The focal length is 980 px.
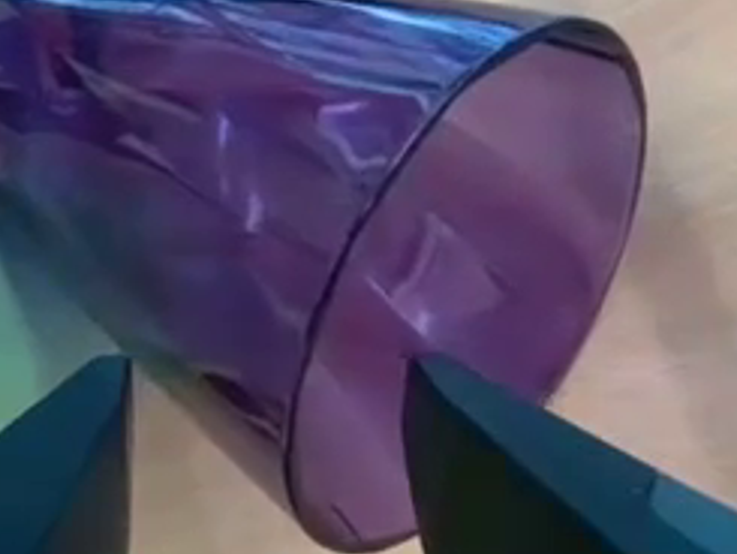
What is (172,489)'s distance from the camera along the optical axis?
8.96 inches

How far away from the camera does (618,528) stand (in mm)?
72

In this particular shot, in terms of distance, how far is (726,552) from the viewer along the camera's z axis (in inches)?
2.75

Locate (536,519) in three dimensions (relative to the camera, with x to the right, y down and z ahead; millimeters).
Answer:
(12, 18, 79)

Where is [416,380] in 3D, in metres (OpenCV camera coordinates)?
(0.004, 0.011, 0.104)

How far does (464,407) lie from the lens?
92mm

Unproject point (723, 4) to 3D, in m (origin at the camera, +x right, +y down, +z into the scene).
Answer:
(0.066, -0.052, 0.198)

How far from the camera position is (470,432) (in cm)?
9.0

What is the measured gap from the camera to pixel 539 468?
0.266 feet

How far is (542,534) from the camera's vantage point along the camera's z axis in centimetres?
7.8

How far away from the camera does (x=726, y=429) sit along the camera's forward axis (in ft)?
0.603

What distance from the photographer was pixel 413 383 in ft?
0.346

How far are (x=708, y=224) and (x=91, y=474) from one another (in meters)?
0.145
